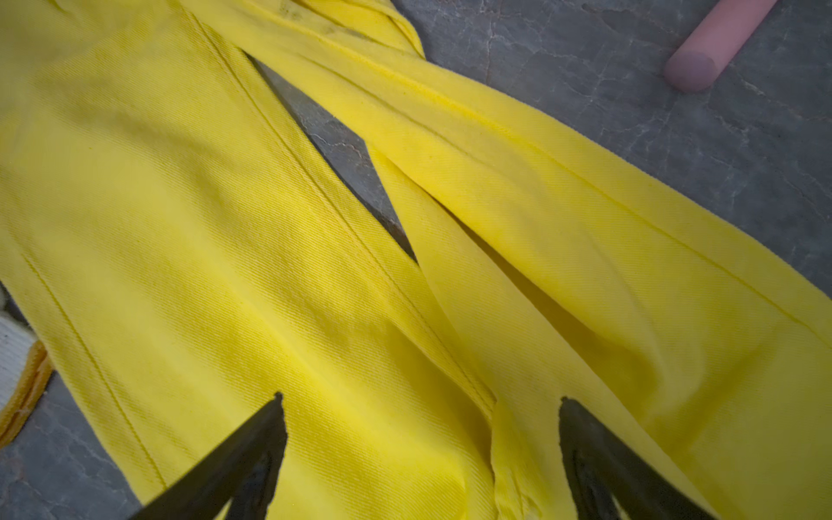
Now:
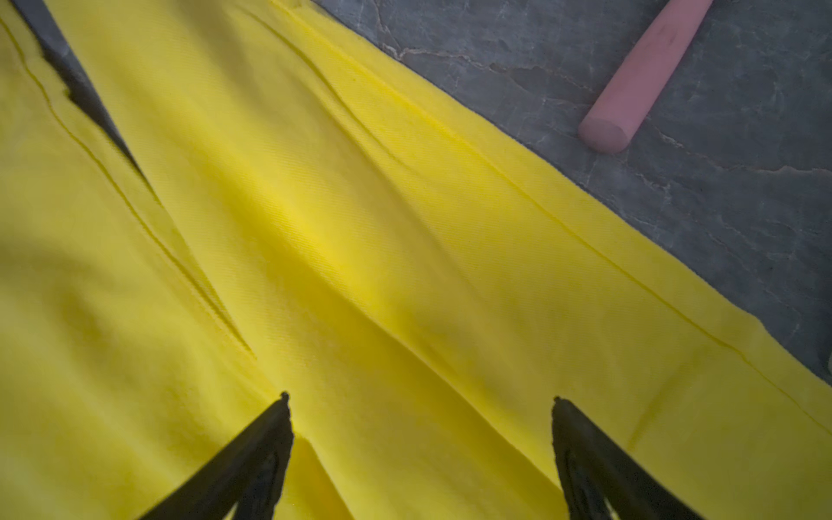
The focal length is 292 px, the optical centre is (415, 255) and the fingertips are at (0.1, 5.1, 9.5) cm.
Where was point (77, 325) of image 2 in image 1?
[206, 191]
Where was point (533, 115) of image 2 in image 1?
[619, 54]
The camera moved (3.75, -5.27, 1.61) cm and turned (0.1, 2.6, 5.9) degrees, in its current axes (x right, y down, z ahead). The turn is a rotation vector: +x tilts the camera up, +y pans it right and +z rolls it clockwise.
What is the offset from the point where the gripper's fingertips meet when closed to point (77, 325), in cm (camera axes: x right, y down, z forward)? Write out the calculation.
Match in image 1: (206, 191)
Lens distortion: small, but non-square pixels can throw off triangulation
Estimated depth ≈ 15.1 cm
Right of the camera ≈ -17.6 cm
Down from the camera ≈ 3.4 cm
Offset = (right, down, depth) - fingertips = (-17.6, 3.4, 15.1) - (0.1, 5.1, 9.5) = (-17.7, -1.7, 5.6) cm
If I closed now, would that point be between the fingertips? no
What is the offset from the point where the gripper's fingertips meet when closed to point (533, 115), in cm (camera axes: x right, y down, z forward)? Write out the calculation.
Match in image 1: (619, 54)
Lens distortion: small
Corrected for the turn = (619, 54) rotated by (-0.1, -2.6, -5.9) degrees = (579, 42)
Parallax in y = 42 - 115 = -73 px
Pixels from centre = 42 - 255 = -213 px
Depth = (focal length × move down - pixels from centre × move ahead) / parallax = (292 × (-5.27) - (-213) × 1.61) / (-73) = (-1538.84 - (-342.93)) / (-73) = -1195.91 / (-73) = 16.4 cm
Right of the camera ≈ 6.6 cm
Down from the camera ≈ -7.3 cm
Offset = (right, down, depth) - fingertips = (6.6, -7.3, 16.4) - (0.1, 5.1, 9.5) = (6.5, -12.4, 6.9) cm
If I closed now, would that point be between the fingertips? no
